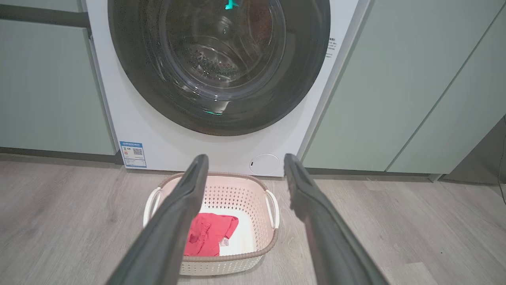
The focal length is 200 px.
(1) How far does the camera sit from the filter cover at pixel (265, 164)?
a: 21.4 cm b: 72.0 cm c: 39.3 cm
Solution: b
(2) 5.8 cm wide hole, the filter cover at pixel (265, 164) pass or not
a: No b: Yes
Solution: a
